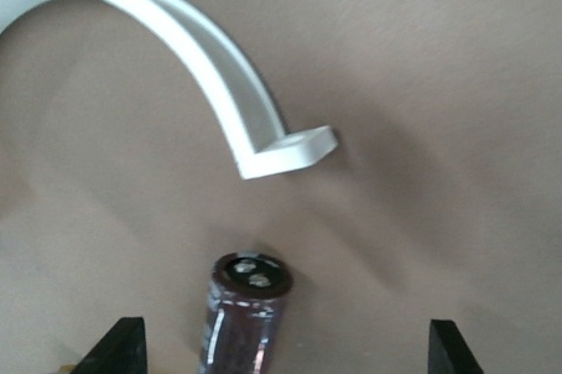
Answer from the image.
**Zoomed in at the top of this image and scrolling down, which of the dark electrolytic capacitor @ (x=242, y=337) or the white curved clamp @ (x=295, y=146) comes into view first?
A) the dark electrolytic capacitor
B) the white curved clamp**
B

**If the gripper ignored the item closer to the image's top edge, which of the white curved clamp @ (x=295, y=146) or the dark electrolytic capacitor @ (x=242, y=337) would it pick?
A) the white curved clamp
B) the dark electrolytic capacitor**
B

